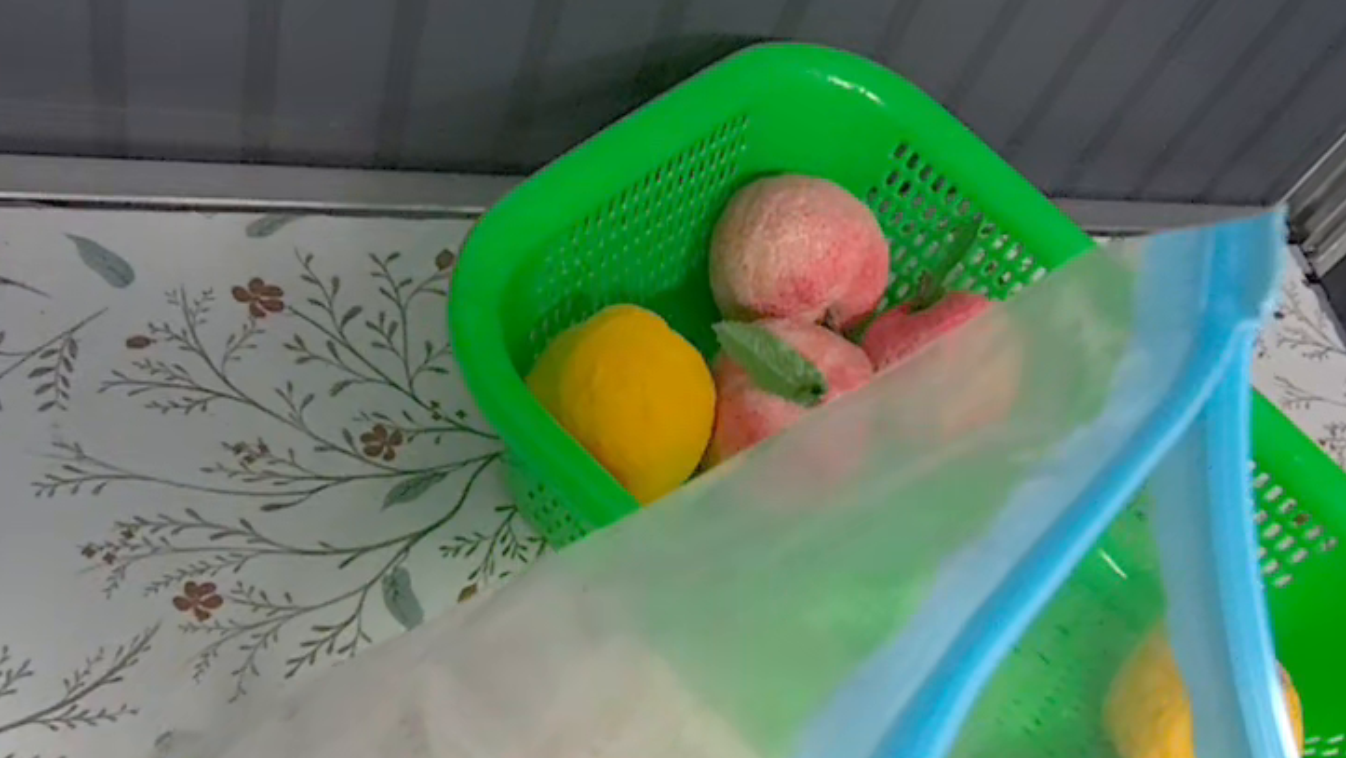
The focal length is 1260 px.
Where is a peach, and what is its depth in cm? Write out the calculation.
Location: (801, 257)
Opposite edges: (712, 243), (888, 254)
Size in pixels = √((888 - 712)² + (254 - 243)²) = 176 px
Physical size ≈ 7.3 cm
Distance from the camera = focal length × physical size / size in pixels = 1260 × 7.3 / 176 = 52.3 cm
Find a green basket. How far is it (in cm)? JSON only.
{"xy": [591, 235], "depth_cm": 46.0}
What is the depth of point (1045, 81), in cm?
64.4
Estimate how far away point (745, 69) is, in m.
0.50
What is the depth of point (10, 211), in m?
0.47
